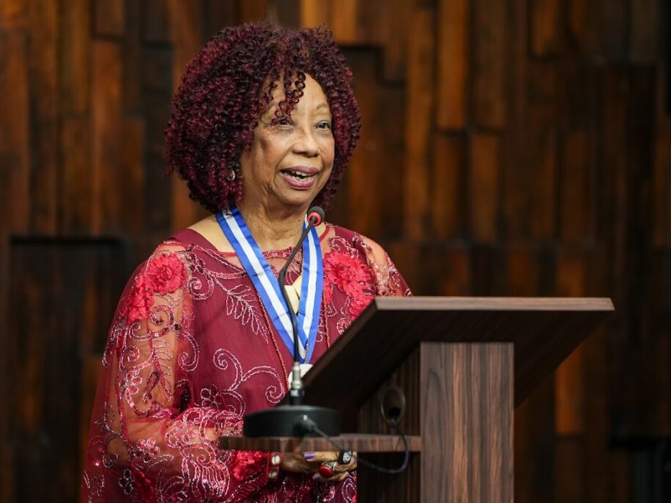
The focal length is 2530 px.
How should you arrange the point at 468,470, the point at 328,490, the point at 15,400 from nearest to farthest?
the point at 468,470, the point at 328,490, the point at 15,400

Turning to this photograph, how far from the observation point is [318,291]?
5.05m

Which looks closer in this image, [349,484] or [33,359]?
[349,484]

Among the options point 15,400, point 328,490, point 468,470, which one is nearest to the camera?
point 468,470

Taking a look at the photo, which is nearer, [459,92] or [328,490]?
[328,490]

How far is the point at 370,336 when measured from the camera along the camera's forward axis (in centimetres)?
362

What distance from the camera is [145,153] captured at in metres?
8.68

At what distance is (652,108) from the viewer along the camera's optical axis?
986 centimetres

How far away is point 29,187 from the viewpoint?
8.45m

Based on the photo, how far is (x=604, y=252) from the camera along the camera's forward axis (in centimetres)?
966

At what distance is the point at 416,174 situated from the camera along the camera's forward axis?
931 centimetres

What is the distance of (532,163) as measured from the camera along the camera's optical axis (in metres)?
9.55

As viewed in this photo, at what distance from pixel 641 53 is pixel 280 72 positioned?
500 cm

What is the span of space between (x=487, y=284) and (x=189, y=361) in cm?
469

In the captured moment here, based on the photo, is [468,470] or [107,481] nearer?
[468,470]

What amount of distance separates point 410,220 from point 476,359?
548 centimetres

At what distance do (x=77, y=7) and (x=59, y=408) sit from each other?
4.49ft

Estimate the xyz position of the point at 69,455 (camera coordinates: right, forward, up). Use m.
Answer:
(-0.89, 8.45, -0.68)

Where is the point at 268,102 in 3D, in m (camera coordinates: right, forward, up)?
(-0.13, 5.04, 0.30)

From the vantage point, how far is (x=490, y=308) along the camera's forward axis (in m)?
3.63

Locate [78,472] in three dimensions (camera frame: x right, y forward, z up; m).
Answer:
(-0.86, 8.49, -0.74)

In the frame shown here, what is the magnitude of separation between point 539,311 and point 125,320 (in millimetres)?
1295

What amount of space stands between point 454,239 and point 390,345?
5.67 meters
